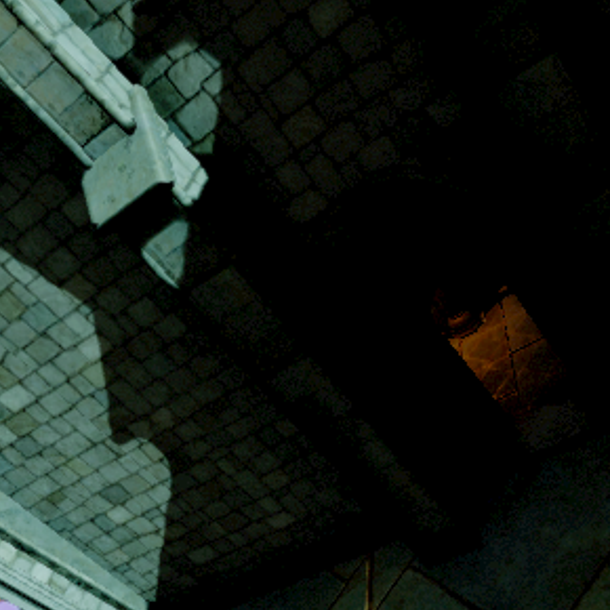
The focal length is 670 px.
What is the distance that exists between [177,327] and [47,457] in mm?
2898

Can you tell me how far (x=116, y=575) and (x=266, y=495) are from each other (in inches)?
117

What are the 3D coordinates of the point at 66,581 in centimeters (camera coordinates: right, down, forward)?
(-327, 390, 976)

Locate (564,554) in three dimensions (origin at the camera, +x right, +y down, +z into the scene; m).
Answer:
(2.71, 2.60, 6.57)

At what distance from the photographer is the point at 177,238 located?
243 inches

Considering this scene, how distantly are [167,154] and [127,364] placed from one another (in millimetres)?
2855

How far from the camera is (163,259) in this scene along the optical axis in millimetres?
6313

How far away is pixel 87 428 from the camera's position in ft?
28.2

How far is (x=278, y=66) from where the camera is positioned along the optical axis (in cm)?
595

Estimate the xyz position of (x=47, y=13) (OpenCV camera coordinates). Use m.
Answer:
(-1.99, -2.30, 5.80)

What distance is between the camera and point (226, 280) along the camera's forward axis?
6288 mm

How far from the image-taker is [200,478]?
8.72m

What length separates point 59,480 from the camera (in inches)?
362

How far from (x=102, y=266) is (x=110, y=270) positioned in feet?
0.30

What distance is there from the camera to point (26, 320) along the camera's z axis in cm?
788

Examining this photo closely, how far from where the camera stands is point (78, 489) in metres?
9.20

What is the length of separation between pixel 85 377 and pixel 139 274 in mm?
1665

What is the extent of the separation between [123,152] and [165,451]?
4.01 meters
